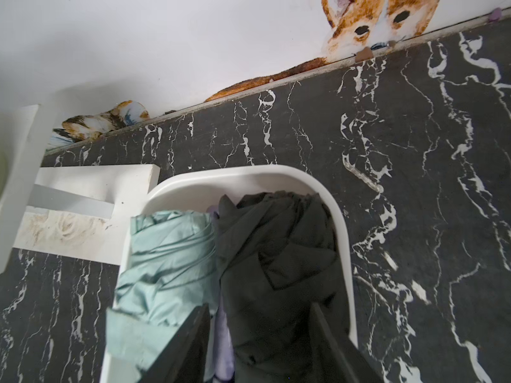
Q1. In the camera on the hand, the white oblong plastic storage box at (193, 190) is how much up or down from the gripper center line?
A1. up by 1.0 centimetres

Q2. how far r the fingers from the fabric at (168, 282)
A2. 6.9 centimetres

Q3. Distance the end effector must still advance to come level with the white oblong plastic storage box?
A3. 10.0 centimetres

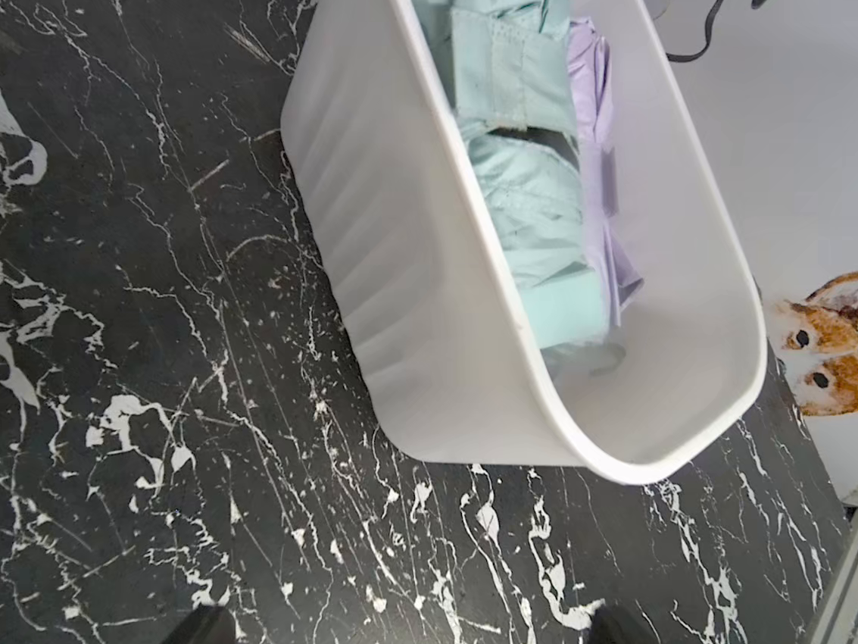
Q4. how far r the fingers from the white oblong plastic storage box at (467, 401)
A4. 10.6 centimetres

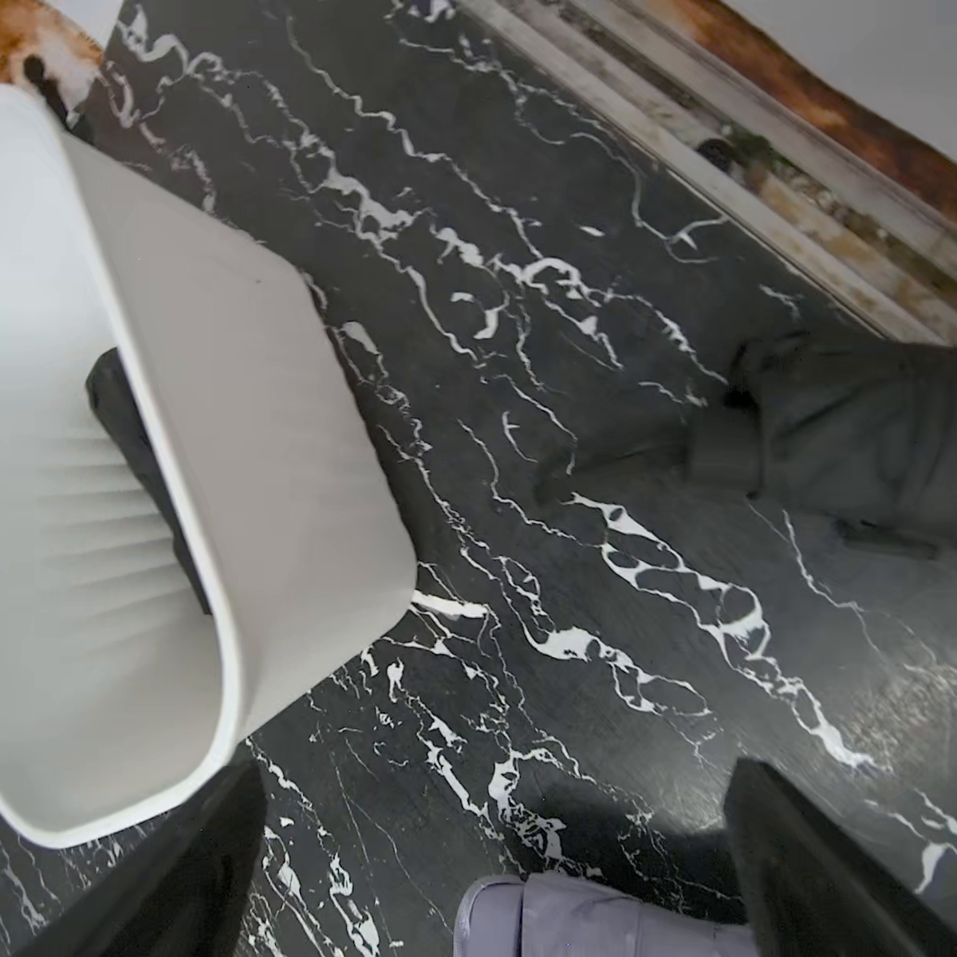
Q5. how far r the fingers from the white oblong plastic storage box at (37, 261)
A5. 31.4 centimetres

